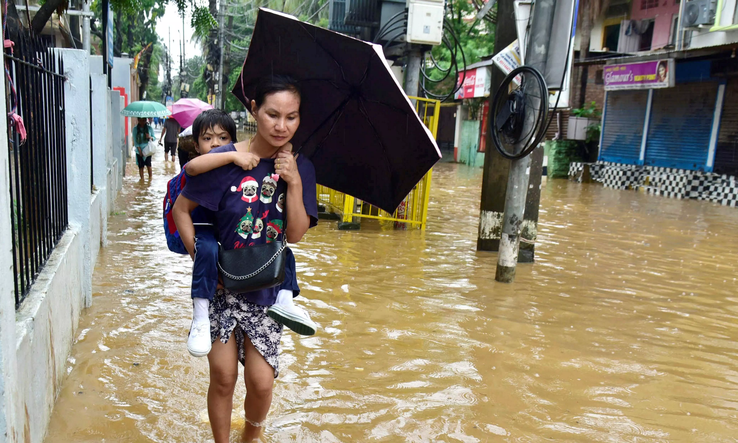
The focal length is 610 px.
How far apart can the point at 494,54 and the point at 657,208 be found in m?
8.37

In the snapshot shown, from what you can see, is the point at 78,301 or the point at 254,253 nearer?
the point at 254,253

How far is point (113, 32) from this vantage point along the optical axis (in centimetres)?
1811

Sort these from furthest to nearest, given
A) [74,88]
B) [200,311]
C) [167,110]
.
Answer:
1. [167,110]
2. [74,88]
3. [200,311]

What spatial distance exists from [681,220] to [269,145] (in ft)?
37.1

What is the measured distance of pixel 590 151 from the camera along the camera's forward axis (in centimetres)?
2186

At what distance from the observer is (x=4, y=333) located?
6.72ft

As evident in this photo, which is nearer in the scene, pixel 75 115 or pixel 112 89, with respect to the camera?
pixel 75 115

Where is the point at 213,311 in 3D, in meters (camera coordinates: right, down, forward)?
(-0.66, 0.38, 2.60)

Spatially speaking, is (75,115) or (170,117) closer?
(75,115)

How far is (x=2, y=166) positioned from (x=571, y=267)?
634 cm

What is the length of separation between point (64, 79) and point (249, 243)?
2.66 meters

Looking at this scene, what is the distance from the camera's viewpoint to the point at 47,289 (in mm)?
3111

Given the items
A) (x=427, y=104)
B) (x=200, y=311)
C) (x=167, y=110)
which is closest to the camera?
(x=200, y=311)

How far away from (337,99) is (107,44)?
24.9 ft

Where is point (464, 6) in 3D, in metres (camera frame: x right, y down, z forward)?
(3.56, -8.07, 23.03)

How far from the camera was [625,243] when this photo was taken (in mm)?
8945

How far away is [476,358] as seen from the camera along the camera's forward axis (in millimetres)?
4328

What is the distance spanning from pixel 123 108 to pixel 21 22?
10.4m

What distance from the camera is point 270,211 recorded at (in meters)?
2.57

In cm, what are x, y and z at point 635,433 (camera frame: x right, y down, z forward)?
(145, 116, 336)

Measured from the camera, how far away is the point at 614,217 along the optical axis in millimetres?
11727

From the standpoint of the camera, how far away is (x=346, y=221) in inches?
348
